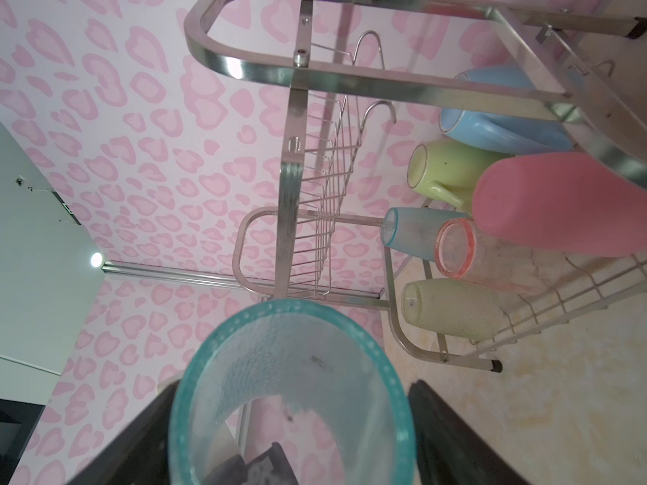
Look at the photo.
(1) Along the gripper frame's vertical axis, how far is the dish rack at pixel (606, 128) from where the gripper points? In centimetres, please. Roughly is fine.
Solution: 7 centimetres up.
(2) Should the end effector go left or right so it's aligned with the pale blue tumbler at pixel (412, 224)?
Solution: Right.
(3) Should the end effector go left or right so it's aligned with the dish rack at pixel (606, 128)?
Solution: Right.
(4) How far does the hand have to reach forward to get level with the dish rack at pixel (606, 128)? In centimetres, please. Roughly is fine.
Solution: 10 centimetres.
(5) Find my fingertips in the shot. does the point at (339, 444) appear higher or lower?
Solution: Lower.
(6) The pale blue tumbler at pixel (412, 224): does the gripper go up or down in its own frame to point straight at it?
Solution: Down.
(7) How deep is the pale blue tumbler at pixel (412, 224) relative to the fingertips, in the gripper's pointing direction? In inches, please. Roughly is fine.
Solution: 12 inches.
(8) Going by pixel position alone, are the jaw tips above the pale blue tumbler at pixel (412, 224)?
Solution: No.
